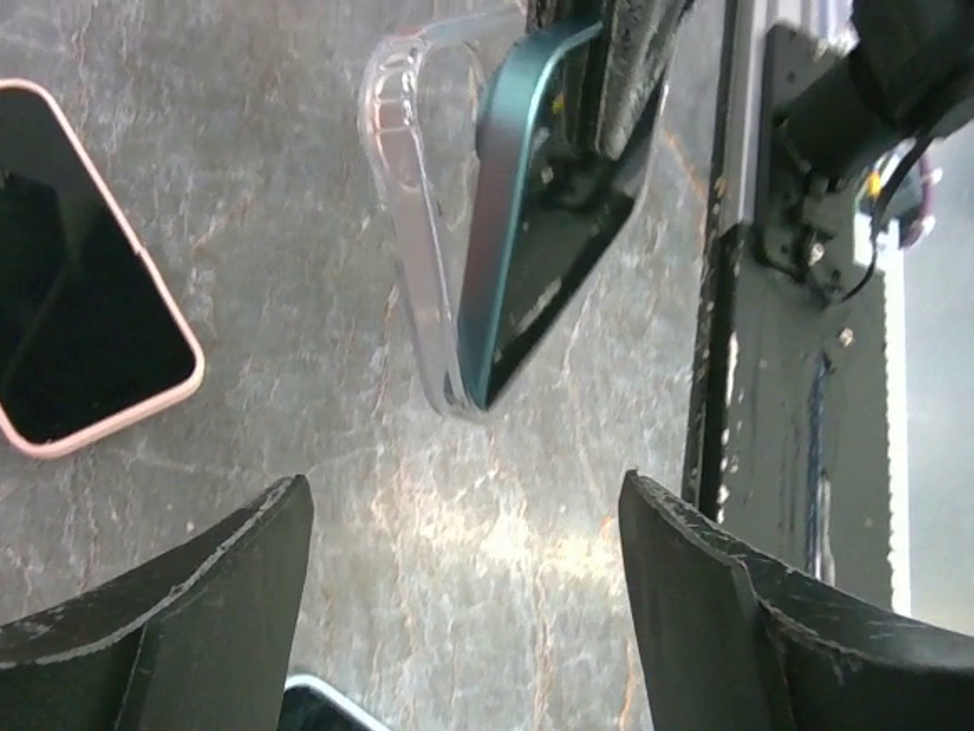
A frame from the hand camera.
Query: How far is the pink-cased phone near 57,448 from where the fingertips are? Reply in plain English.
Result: Distance from the fingertips to the pink-cased phone near 57,448: 18.8 centimeters.
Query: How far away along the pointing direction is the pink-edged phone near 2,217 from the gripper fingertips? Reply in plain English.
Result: In the pointing direction, the distance still to close between the jaws and the pink-edged phone near 2,217 is 15.4 centimeters.
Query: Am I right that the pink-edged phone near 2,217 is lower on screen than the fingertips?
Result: No.
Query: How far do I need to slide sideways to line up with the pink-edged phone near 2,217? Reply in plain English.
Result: Relative to the jaws, the side-to-side position of the pink-edged phone near 2,217 is 18.2 centimeters left.
